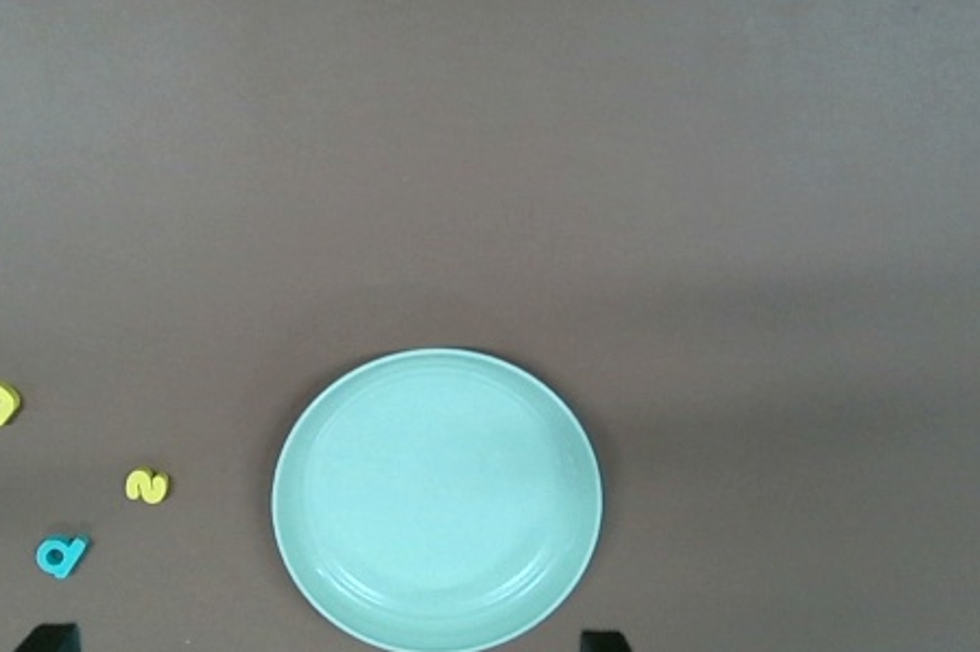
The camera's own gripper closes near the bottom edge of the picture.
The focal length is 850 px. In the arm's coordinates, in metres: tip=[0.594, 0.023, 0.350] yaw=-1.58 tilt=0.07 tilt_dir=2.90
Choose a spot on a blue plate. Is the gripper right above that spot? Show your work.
Blue plate: at (439, 480)
Where the gripper would land: (379, 332)
Offset right in the picture ≈ 0.035 m
Offset up in the picture ≈ -0.094 m
Picture right, in the arm's axes = (cos(yaw), sin(yaw)) = (cos(-1.58), sin(-1.58)) = (-0.009, -1.000)
Picture up, in the arm's axes = (-sin(yaw), cos(yaw)) = (1.000, -0.009)
Move = offset right × picture right + offset up × picture up = 0.035 × (-0.009, -1.000) + (-0.094) × (1.000, -0.009) = (-0.094, -0.034) m
Goal = tip + move = (0.594, 0.023) + (-0.094, -0.034) = (0.500, -0.011) m
Distance to move = √((-0.094)² + (-0.034)²) = 0.100 m
Lined up (within 0.02 m)? 0.100 ≥ 0.02, so no
